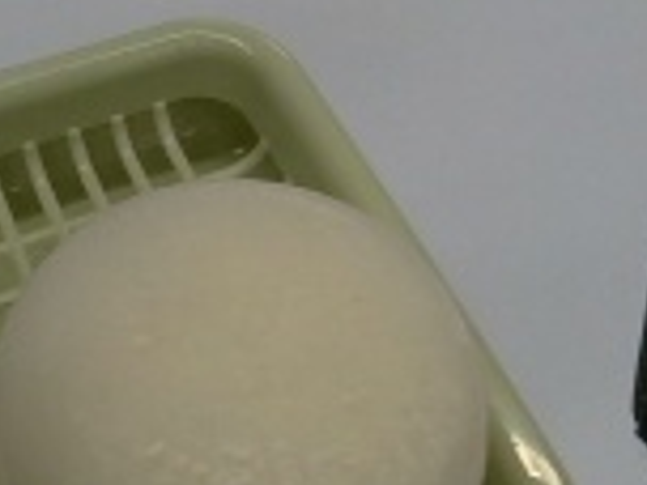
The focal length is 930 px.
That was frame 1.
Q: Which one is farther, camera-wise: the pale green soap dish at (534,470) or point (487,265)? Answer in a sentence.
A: Of the pale green soap dish at (534,470) and point (487,265), the more remote from the camera is point (487,265).
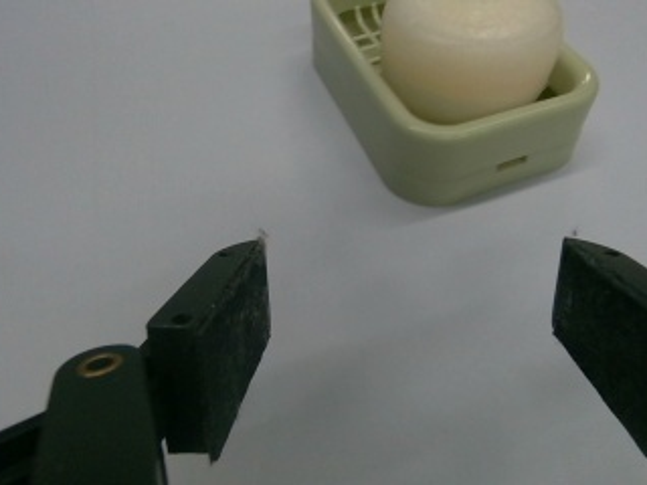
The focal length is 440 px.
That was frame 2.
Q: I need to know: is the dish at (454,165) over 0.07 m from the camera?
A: yes
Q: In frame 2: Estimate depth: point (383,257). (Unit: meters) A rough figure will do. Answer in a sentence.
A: The distance between the lens and point (383,257) is 0.15 m.
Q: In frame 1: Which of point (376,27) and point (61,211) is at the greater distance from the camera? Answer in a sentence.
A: Of the pair point (376,27) and point (61,211), the one farther out is point (376,27).
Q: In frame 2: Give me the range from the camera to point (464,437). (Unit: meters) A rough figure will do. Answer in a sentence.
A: Relative to the camera, point (464,437) sits at a depth of 0.12 m.
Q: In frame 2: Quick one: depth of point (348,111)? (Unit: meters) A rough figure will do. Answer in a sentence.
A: The distance from the camera to point (348,111) comes out to 0.19 m.
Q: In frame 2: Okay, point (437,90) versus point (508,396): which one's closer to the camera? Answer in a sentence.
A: Comparing how far point (437,90) and point (508,396) are from the camera, the nearer is point (508,396).
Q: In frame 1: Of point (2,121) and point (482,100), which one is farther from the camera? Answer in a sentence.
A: Between point (482,100) and point (2,121), the object deeper in the scene is point (482,100).
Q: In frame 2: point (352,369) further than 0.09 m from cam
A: yes
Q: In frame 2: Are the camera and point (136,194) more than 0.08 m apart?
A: yes
